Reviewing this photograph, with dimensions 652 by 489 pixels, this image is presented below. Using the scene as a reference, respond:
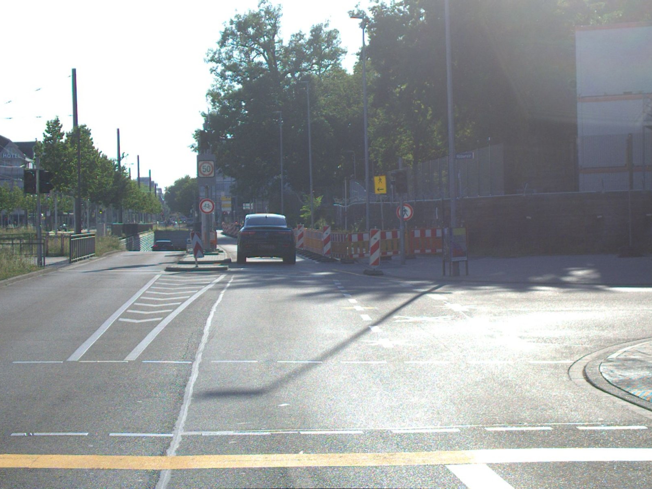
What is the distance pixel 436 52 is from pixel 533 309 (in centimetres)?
4702

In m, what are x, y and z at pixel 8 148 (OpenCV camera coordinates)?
(-9.04, -2.72, 39.70)

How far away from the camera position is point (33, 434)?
10.2 m

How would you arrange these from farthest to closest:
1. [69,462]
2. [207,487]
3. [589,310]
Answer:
1. [589,310]
2. [69,462]
3. [207,487]

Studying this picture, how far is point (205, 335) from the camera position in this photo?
1840cm

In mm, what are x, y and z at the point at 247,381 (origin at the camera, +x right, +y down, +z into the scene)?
(-750, 1302, 13387)

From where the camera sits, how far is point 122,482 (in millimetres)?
8356

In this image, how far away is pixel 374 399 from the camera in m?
12.1

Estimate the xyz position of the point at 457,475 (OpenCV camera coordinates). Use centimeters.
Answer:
(80, 141, 856)

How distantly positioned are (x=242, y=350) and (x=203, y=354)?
2.10ft

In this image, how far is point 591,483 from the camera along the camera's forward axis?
834 centimetres

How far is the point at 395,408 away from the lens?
11670 millimetres

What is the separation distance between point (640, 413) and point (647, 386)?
5.83ft

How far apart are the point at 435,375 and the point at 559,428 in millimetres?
3410

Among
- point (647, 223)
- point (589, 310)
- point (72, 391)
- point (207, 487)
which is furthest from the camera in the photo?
point (647, 223)

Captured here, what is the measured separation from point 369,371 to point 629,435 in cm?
458

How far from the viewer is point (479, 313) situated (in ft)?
72.8

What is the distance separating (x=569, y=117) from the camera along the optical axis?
68120 mm

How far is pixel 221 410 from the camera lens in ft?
37.3

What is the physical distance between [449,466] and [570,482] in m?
0.89

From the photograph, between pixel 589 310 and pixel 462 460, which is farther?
pixel 589 310

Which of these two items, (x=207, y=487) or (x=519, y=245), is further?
(x=519, y=245)
